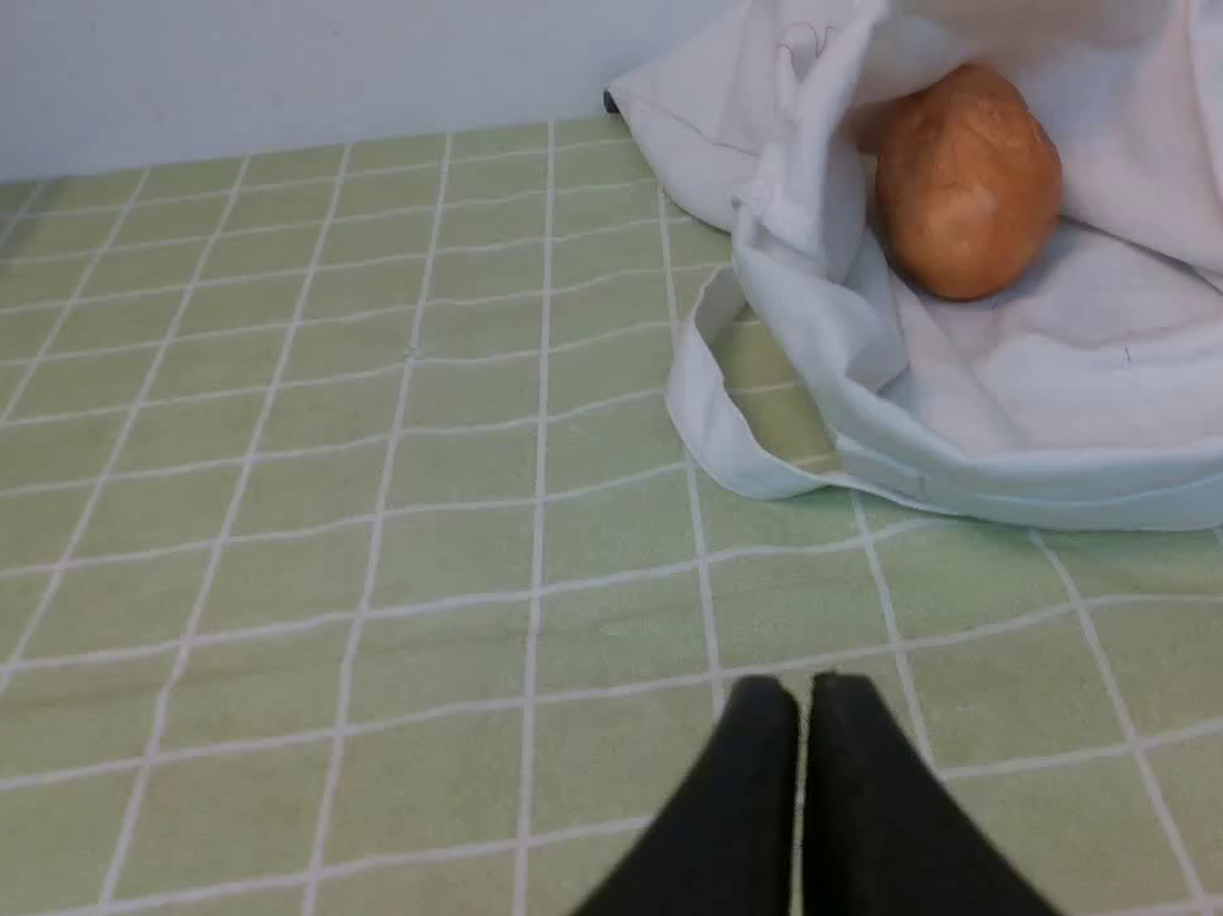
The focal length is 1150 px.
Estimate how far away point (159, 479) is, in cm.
35.8
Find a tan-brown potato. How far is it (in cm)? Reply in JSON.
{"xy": [968, 182], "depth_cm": 37.4}
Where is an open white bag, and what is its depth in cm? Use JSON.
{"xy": [1106, 369], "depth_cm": 36.5}
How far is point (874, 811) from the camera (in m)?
0.087
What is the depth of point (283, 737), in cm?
28.2
